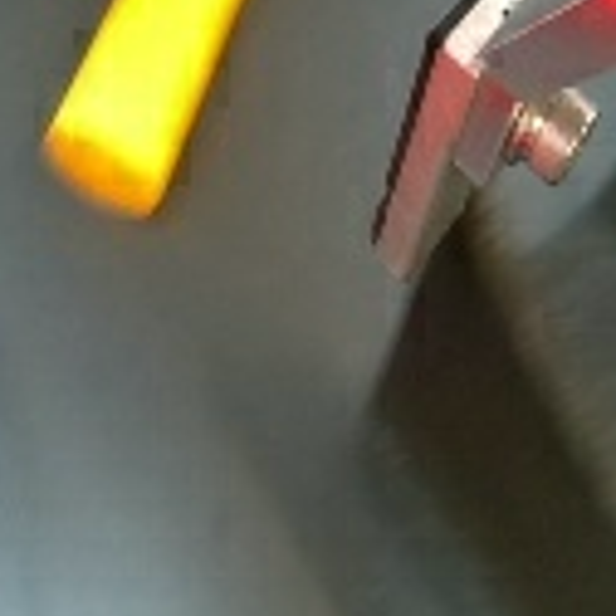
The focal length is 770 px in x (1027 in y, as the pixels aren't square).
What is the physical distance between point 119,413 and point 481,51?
0.12 m

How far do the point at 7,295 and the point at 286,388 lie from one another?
0.08 meters

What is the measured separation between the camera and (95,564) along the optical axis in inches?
7.06

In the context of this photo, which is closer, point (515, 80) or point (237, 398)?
point (515, 80)

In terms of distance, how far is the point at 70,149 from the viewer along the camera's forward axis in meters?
0.20

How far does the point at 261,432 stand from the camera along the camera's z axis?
0.649 feet

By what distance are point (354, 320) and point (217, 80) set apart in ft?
0.24

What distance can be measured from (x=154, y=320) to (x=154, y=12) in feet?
0.22

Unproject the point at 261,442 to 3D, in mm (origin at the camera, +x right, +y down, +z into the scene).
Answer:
(-12, 25, 197)

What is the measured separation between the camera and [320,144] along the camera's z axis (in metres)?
0.23

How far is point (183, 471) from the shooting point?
0.19 m

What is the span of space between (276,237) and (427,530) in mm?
70

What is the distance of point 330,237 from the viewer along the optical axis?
22.2 centimetres

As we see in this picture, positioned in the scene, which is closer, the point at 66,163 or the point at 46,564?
the point at 46,564

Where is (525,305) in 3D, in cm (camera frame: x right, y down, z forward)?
(5.6, -0.1, 21.5)

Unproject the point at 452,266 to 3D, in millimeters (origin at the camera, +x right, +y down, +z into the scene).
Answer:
(39, -9, 224)

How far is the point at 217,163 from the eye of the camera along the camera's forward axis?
0.741 feet

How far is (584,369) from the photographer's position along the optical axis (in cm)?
21.0

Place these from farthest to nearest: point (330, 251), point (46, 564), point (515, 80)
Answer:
point (330, 251), point (46, 564), point (515, 80)

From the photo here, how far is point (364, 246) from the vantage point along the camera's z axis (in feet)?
0.73

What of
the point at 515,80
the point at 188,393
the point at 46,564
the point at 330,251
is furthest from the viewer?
the point at 330,251

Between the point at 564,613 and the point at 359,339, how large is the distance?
6.6 cm

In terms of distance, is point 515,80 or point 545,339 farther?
point 545,339
